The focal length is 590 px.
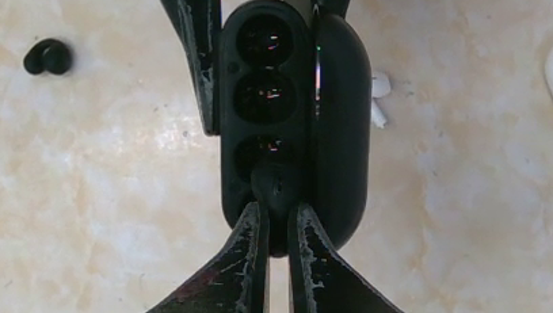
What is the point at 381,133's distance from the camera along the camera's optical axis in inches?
12.92

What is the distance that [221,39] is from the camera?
15.1cm

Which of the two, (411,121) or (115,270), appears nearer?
(411,121)

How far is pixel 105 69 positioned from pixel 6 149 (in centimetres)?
7.7

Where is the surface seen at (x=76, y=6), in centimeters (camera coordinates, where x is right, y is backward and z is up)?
(-11.8, -34.9, 9.0)

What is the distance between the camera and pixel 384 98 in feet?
1.07

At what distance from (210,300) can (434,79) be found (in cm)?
26.5

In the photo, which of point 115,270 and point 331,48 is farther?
point 115,270

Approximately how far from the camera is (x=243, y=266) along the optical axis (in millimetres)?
101

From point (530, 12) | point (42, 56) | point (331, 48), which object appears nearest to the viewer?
point (331, 48)

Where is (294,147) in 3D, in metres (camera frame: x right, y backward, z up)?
(0.005, -0.153, 0.003)

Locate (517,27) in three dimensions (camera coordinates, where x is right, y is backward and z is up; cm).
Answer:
(13.4, -31.8, 7.2)

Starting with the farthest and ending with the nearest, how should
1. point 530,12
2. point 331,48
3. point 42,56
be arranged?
point 42,56, point 530,12, point 331,48

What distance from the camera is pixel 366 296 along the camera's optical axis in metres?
0.09

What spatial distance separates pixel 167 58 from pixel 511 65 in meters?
0.20

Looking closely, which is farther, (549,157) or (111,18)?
(111,18)

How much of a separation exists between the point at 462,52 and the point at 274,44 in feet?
0.66

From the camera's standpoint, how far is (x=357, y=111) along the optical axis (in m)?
0.14

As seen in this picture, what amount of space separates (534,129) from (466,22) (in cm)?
7.0

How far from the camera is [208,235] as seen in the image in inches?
13.42

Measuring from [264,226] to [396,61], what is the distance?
0.22 metres

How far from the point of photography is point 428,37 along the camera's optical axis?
324mm

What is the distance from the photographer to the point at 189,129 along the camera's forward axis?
0.34 m
